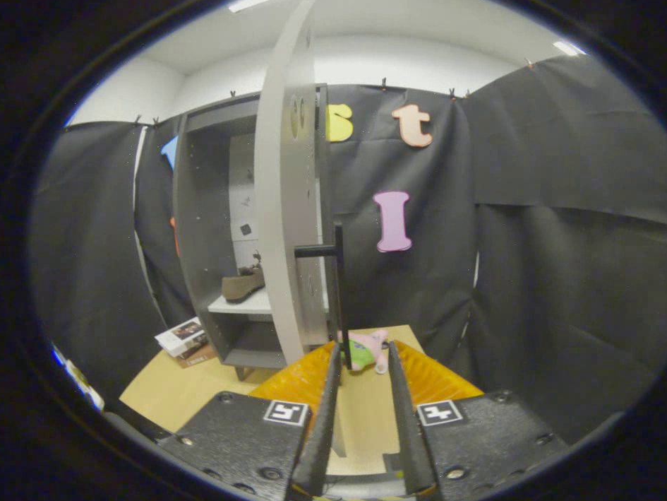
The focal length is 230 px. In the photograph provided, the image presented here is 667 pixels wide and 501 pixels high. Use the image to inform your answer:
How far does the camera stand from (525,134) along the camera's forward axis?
0.487 m

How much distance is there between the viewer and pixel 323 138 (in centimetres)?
42.4

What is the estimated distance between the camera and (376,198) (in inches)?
38.66

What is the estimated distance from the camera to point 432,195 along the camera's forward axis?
3.127 feet

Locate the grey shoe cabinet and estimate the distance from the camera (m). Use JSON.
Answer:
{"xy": [202, 230], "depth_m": 0.591}

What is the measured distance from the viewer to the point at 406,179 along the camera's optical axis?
3.092ft

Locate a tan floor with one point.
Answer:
[177, 392]

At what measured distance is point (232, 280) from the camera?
1.893 feet

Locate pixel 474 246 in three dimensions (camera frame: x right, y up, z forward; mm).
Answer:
(679, 26, 951)

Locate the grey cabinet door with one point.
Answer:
[286,210]

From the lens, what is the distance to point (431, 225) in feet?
3.191

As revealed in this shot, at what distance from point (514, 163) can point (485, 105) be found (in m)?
0.373

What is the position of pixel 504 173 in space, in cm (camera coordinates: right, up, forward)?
(67.9, 36.9, 67.6)

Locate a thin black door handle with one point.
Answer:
(339, 294)

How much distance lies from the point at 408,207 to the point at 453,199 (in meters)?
0.232

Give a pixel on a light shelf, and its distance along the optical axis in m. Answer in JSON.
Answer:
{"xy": [248, 304], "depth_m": 0.576}

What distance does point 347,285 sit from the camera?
3.530 feet

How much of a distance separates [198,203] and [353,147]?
0.736m

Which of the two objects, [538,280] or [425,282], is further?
[425,282]

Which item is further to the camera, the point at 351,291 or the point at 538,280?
the point at 351,291

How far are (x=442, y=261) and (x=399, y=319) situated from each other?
40.4cm
